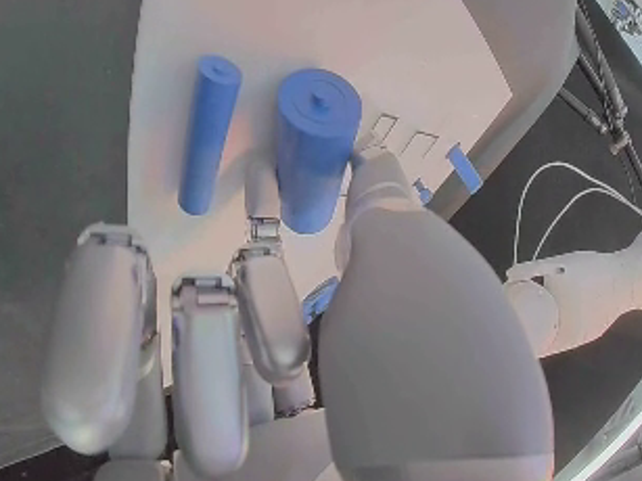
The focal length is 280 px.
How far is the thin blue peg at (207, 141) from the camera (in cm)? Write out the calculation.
Actual size ≈ 5.0 cm
Edge pixels: (194, 215), (222, 56)
Size in the image = √((222 - 194)² + (215 - 56)²) = 161 px
Distance from the camera = focal length × actual size / size in the image = 280 × 5.0 / 161 = 8.7 cm
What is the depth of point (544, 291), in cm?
30.3
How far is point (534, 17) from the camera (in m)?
0.181
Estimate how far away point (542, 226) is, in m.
0.620
